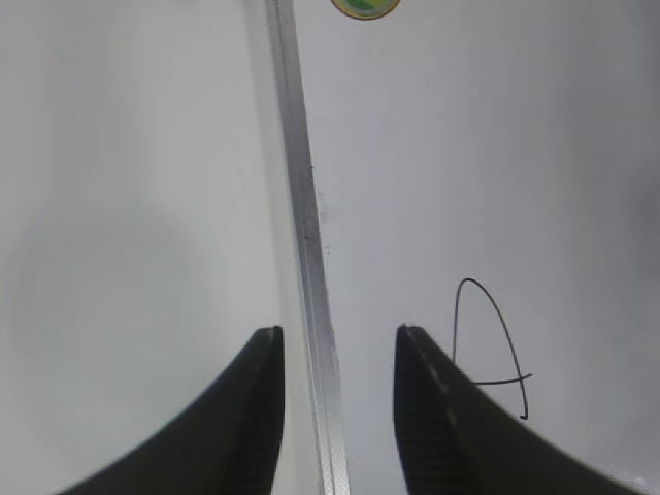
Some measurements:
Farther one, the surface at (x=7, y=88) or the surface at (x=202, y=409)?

Between the surface at (x=7, y=88) and the surface at (x=202, y=409), the greater distance from the camera belongs to the surface at (x=7, y=88).

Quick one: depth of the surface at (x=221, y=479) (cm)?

The distance between the lens and the surface at (x=221, y=479) is 6.2cm.

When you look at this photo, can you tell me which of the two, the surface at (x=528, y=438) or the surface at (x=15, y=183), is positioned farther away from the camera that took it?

As for the surface at (x=528, y=438) and the surface at (x=15, y=183), the farther away is the surface at (x=15, y=183).

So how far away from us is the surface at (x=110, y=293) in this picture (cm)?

The surface at (x=110, y=293) is at a depth of 34.3cm.

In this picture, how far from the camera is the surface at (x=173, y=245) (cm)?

The distance from the camera to the surface at (x=173, y=245) comes out to 34.6cm.

